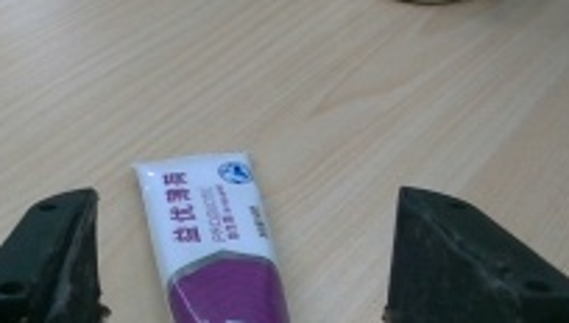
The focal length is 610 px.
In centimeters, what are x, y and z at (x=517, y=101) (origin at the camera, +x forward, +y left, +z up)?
(26.8, -9.5, 2.5)

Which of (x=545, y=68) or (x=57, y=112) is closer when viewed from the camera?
(x=57, y=112)

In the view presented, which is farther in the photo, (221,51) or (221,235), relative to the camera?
(221,51)

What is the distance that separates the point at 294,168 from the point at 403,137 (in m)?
0.05

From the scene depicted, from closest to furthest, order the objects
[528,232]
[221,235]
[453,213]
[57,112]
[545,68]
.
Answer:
[453,213] < [221,235] < [528,232] < [57,112] < [545,68]

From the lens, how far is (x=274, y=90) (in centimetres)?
27.6

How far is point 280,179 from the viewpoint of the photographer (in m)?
0.23

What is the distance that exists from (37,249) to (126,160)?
0.17 m

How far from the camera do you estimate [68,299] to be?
0.08m

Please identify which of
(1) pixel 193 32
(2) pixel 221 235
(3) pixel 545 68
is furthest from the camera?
(1) pixel 193 32

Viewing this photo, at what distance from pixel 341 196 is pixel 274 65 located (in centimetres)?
9.4

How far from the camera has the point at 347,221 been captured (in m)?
0.21

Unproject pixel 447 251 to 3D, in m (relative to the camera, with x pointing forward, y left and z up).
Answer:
(0.090, -0.023, -0.013)

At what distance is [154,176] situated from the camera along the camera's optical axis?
0.680 feet

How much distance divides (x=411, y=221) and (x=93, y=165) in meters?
0.17

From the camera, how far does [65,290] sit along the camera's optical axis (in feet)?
0.26

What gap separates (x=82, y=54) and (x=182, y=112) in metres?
0.08

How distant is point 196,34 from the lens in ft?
1.05

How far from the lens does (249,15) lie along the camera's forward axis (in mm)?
334

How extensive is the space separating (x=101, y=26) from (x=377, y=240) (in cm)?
20.8

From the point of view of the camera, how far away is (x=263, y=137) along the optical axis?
250mm

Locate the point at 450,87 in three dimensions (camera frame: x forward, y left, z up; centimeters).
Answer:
(27.6, -7.0, 3.2)
